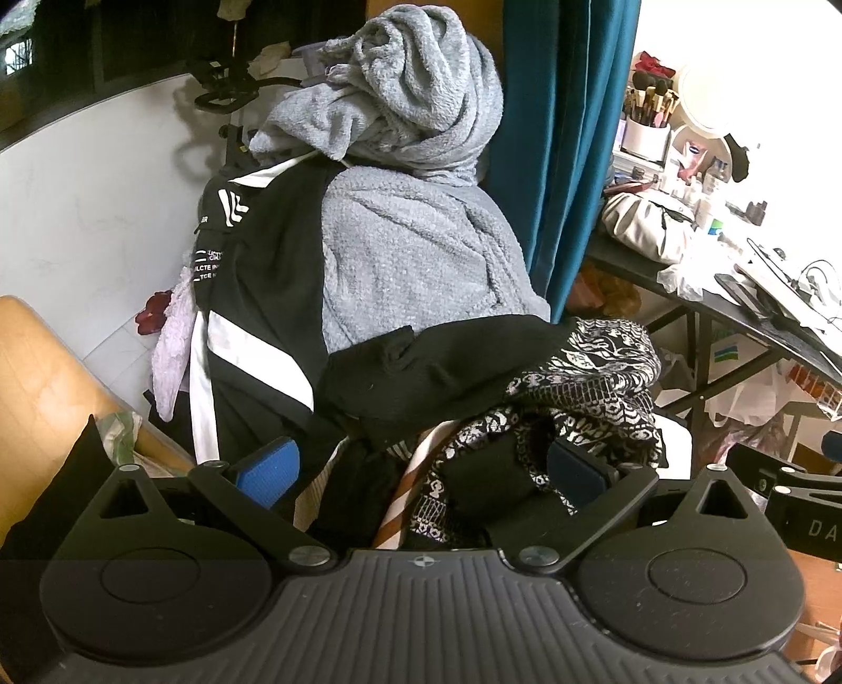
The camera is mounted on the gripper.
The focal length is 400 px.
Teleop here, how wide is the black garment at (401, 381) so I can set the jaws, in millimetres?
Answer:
105 millimetres
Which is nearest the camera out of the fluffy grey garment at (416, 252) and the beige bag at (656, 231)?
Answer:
the fluffy grey garment
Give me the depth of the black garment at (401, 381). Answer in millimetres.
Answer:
409 millimetres
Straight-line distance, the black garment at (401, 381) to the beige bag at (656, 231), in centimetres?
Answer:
57.0 centimetres
